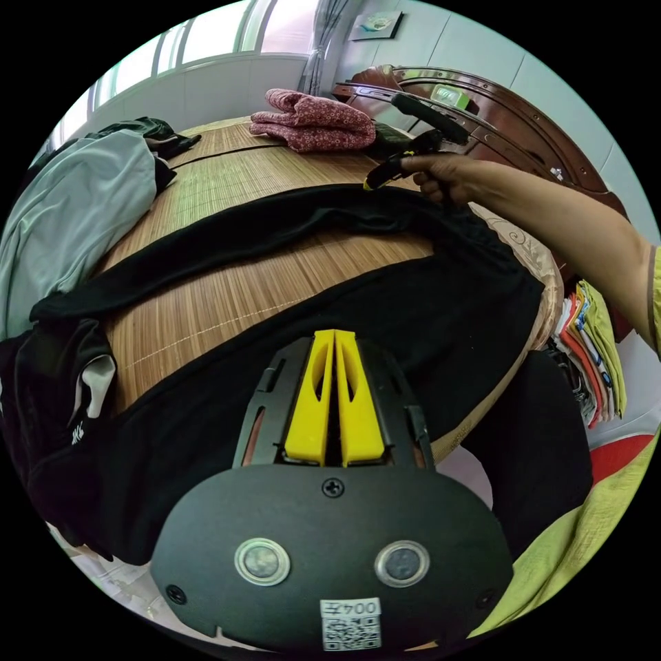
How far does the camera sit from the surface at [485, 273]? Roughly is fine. 29 centimeters
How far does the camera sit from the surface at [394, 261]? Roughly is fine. 25 centimeters
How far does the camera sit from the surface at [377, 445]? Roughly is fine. 6 centimeters
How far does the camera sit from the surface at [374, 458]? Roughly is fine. 6 centimeters
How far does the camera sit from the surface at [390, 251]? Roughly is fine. 26 centimeters
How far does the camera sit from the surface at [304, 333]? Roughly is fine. 18 centimeters
